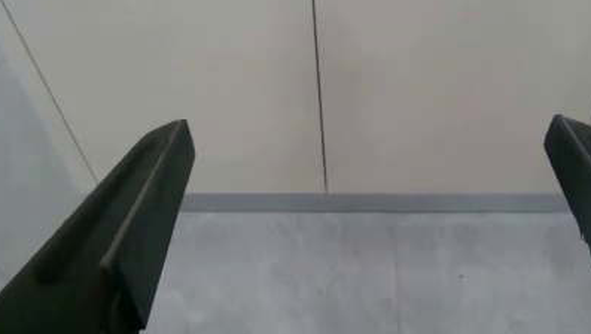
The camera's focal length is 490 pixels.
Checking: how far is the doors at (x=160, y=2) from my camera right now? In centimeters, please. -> 64.7 centimeters
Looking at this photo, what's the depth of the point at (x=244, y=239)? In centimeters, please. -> 96.3 centimeters
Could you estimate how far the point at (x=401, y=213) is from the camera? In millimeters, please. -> 969 millimeters
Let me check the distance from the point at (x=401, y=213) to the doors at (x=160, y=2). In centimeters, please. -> 59.4 centimeters
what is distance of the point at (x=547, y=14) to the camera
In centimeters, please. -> 59.2 centimeters
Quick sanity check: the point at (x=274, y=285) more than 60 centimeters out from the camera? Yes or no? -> yes
